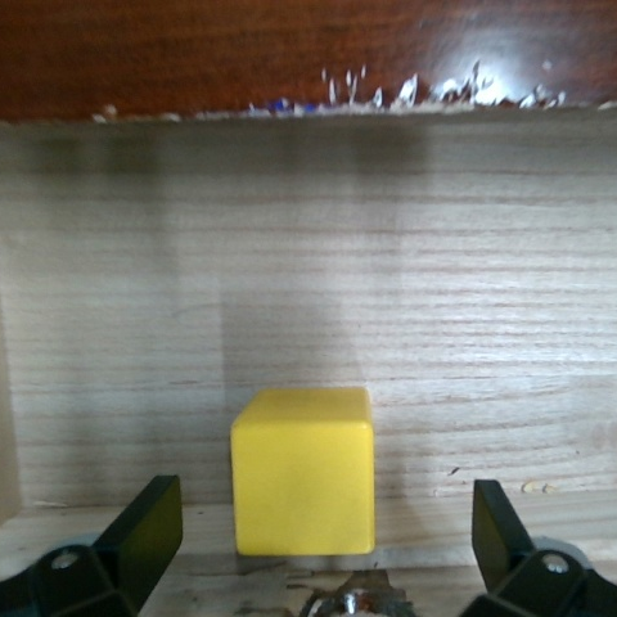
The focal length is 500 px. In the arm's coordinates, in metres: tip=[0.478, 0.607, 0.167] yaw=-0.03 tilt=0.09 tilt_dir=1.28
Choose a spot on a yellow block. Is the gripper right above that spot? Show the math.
Yellow block: pixel (304, 472)
Where the gripper would land: (332, 479)
Gap right in the picture ≈ -0.010 m
Gap up in the picture ≈ 0.003 m
Picture right, in the arm's axes = (cos(yaw), sin(yaw)) = (cos(-0.03), sin(-0.03)) = (1.000, -0.030)
Picture up, in the arm's axes = (-sin(yaw), cos(yaw)) = (0.030, 1.000)
Move = gap right * picture right + gap up * picture up = -0.010 * (1.000, -0.030) + 0.003 * (0.030, 1.000) = (-0.010, 0.003) m
Goal = tip + move = (0.478, 0.607) + (-0.010, 0.003) = (0.468, 0.610) m
Length of the move = sqrt((-0.010)^2 + 0.003^2) = 0.010 m
Lined up (within 0.02 m)? 0.010 < 0.02, so yes
